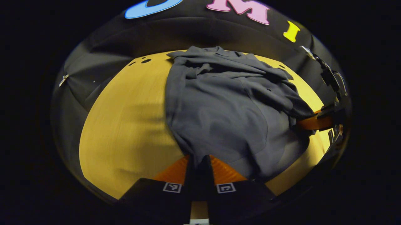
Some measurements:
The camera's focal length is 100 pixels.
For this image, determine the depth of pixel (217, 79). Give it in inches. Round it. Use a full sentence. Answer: The camera sees pixel (217, 79) at a depth of 9 in.
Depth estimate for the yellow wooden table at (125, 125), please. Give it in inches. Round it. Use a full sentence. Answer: The yellow wooden table at (125, 125) appears at a camera distance of 7 in.
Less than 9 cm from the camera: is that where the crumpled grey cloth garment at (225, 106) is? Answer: no
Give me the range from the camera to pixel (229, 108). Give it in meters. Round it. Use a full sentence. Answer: The depth of pixel (229, 108) is 0.18 m.
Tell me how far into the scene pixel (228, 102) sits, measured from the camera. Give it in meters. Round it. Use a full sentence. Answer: The depth of pixel (228, 102) is 0.19 m.
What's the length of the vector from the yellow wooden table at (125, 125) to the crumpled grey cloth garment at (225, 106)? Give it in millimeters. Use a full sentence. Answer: A straight line from the yellow wooden table at (125, 125) to the crumpled grey cloth garment at (225, 106) would be 213 mm long.
